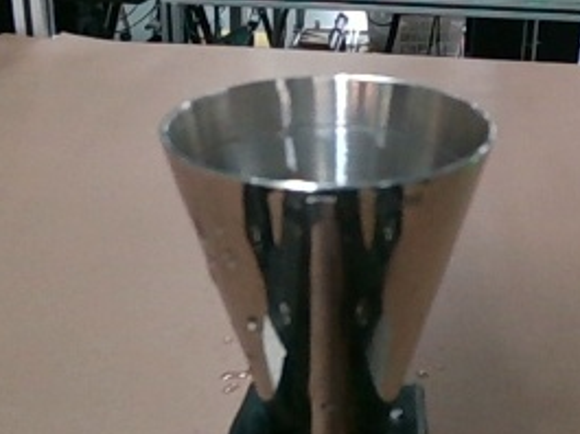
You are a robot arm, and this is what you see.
The scene depth at the jigger at x=322, y=244 is 4.1in.
The scene depth at pixel x=342, y=104 is 5.5in.
The scene depth at pixel x=3, y=53 is 43.7in.
The scene depth at pixel x=392, y=272 is 4.3in.
The scene depth at pixel x=254, y=430 is 5.8in.
The scene depth at pixel x=377, y=347 is 4.6in.
